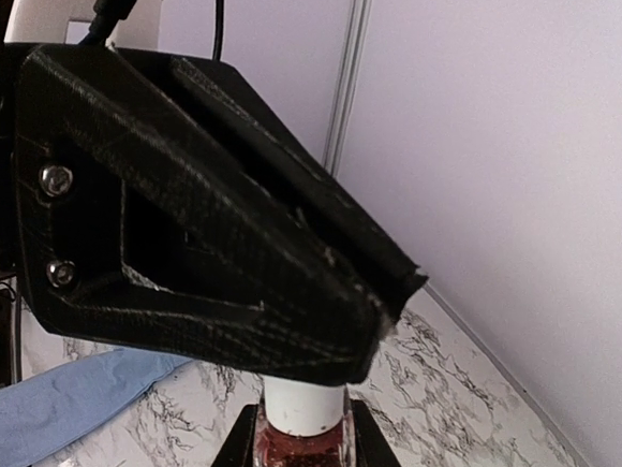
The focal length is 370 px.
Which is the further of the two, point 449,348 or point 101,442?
point 449,348

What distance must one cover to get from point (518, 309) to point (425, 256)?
0.220 meters

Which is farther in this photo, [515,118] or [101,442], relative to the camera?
[515,118]

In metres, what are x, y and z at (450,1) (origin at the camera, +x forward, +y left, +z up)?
(0.509, -0.239, 0.388)

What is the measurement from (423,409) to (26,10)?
0.576 meters

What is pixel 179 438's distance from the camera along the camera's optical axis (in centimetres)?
39.9

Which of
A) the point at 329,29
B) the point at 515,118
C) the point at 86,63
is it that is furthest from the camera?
the point at 329,29

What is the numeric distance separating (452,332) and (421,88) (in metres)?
0.437

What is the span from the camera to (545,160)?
45.4 centimetres

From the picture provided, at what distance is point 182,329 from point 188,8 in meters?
0.633

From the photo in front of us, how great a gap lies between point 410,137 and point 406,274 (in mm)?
664

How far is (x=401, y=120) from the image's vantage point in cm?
68.1

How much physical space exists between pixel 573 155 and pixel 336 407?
20.30 inches

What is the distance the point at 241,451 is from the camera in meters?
0.067

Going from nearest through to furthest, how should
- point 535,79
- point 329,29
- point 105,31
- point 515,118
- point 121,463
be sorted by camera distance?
point 105,31 → point 121,463 → point 535,79 → point 515,118 → point 329,29

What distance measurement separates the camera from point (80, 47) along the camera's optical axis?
0.057 metres

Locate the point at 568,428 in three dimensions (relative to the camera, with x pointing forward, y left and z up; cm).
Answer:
(45.3, -43.2, -32.3)

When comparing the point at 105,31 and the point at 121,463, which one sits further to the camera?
the point at 121,463

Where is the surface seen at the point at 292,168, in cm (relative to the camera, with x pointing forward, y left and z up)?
(6.6, 0.3, 1.2)

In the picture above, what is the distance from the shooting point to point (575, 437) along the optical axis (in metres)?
0.441

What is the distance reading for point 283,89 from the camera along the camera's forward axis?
72.2 centimetres

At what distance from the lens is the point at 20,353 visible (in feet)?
1.399

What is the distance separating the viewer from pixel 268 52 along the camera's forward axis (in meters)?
0.651
